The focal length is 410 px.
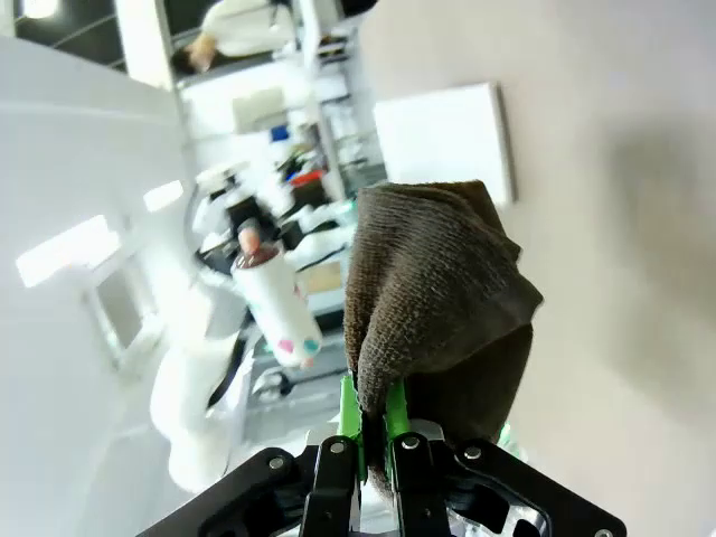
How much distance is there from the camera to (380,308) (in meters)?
0.130

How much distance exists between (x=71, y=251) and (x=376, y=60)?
2406mm

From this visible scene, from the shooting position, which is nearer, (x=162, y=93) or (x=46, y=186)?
(x=46, y=186)

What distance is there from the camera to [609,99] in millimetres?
185

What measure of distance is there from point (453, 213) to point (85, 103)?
138.70 inches

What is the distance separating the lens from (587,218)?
24.4cm

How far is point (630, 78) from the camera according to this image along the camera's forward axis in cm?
16.3

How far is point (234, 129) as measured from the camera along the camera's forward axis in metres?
4.939

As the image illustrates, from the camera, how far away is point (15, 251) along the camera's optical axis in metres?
1.606

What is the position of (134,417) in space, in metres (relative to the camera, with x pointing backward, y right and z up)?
(-2.367, -1.510, -0.956)

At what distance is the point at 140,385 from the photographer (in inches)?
101.12

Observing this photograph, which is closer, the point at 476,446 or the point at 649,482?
the point at 476,446

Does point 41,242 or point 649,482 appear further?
point 41,242

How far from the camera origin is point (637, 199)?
0.625 ft

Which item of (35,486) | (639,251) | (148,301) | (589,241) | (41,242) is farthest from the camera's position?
(148,301)

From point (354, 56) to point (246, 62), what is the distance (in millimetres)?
1439

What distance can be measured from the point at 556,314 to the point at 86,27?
18.548ft

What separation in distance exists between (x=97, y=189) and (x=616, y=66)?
3261 mm

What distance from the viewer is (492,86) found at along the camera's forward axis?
0.980 ft

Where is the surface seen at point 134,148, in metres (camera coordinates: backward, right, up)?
(-3.372, -2.132, 1.220)

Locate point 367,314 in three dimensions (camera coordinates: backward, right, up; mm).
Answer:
(-138, 3, -13)

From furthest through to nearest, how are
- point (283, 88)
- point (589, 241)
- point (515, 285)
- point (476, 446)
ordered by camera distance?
point (283, 88) > point (589, 241) > point (515, 285) > point (476, 446)

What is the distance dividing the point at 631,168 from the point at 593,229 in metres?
0.061
